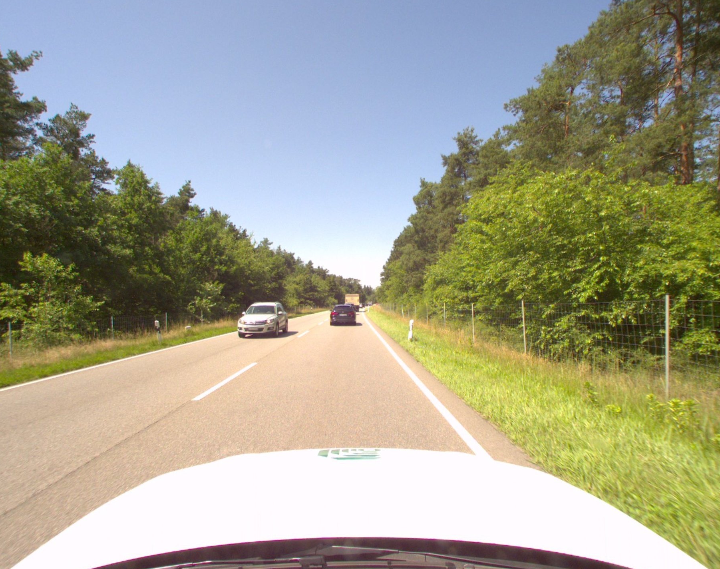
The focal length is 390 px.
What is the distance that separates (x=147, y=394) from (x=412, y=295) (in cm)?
5213

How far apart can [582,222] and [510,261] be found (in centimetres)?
383

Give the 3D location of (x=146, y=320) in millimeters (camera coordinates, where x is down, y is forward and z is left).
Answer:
(2493, 26579, 15061)

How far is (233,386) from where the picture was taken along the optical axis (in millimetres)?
7085

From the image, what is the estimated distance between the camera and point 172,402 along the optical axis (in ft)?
19.4

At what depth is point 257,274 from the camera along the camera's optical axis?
4071cm

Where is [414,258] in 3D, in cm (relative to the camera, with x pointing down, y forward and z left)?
(-363, 5644, -775)

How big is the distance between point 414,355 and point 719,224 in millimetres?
8690

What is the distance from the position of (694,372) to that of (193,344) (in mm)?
15400

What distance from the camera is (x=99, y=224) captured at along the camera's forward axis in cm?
2103

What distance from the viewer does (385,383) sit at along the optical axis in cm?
729

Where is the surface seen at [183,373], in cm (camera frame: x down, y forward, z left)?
(198, 855, 402)

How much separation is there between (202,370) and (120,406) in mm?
3345

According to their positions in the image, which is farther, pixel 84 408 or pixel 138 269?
pixel 138 269

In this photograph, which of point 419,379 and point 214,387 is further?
point 419,379

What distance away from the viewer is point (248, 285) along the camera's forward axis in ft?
131

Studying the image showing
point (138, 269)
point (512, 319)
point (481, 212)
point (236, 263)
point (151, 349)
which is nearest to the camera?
point (151, 349)

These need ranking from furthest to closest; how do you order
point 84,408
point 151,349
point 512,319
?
point 512,319 > point 151,349 > point 84,408

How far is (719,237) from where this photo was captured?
10.7 m

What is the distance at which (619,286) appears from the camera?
1228 centimetres

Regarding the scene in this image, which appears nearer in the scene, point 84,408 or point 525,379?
point 84,408

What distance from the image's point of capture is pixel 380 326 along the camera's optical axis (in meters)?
24.5

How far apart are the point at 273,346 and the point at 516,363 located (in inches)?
330
